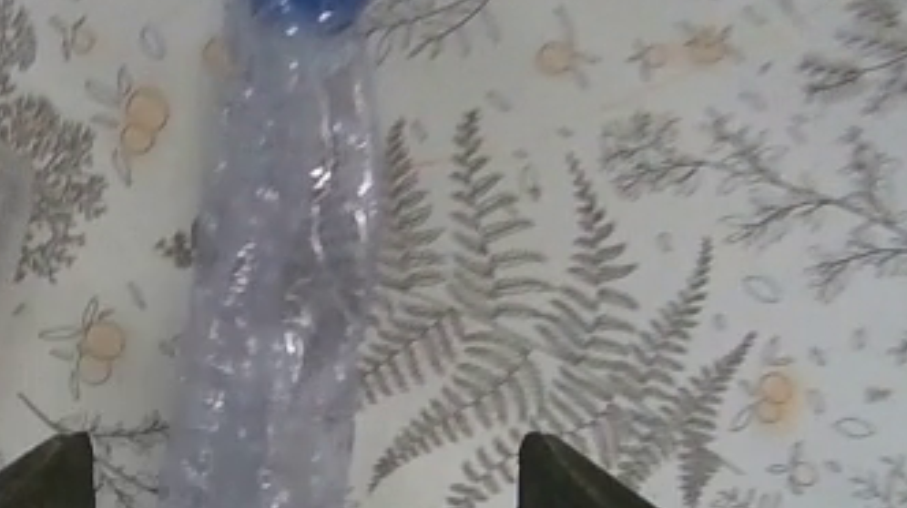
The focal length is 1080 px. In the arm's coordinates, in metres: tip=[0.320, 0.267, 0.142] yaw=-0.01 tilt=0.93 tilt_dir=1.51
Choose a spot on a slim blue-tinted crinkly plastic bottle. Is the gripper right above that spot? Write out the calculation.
Slim blue-tinted crinkly plastic bottle: at (260, 367)
Spot straight below the gripper: (276, 428)
Offset right in the picture ≈ -0.004 m
Offset up in the picture ≈ 0.016 m
Picture right, in the arm's axes = (cos(yaw), sin(yaw)) = (cos(-0.01), sin(-0.01)) = (1.000, -0.010)
Picture up, in the arm's axes = (-sin(yaw), cos(yaw)) = (0.010, 1.000)
Move = offset right · picture right + offset up · picture up = -0.004 · (1.000, -0.010) + 0.016 · (0.010, 1.000) = (-0.004, 0.016) m
New position = tip + move = (0.320, 0.267) + (-0.004, 0.016) = (0.316, 0.283) m
Distance to move = √((-0.004)² + 0.016²) = 0.016 m
Lined up (within 0.02 m)? 0.016 < 0.02, so yes
